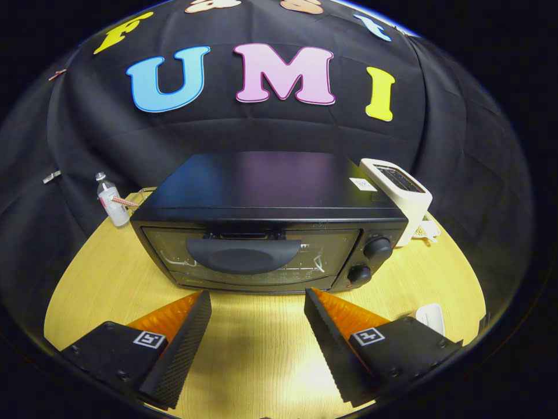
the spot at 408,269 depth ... 31 centimeters.
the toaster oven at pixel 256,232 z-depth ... 17 centimeters.
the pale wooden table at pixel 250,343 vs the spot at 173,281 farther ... The spot at 173,281.
